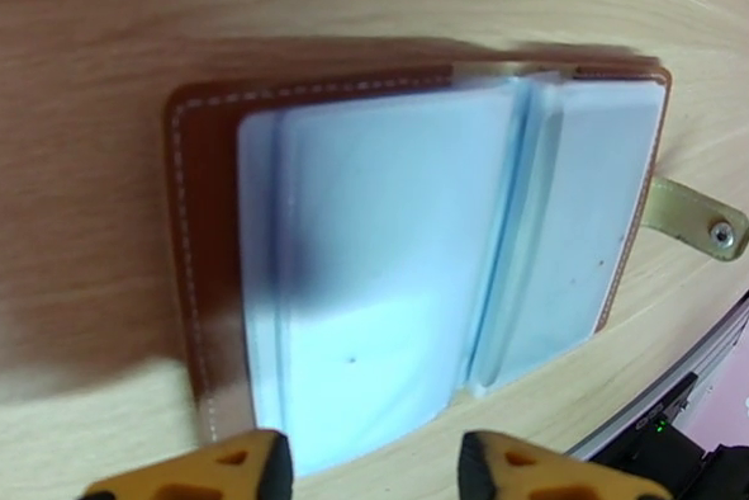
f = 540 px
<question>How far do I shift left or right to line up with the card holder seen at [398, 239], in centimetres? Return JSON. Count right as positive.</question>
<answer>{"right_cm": 0.4}</answer>
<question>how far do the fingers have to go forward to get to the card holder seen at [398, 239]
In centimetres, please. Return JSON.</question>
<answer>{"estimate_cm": 2.8}</answer>
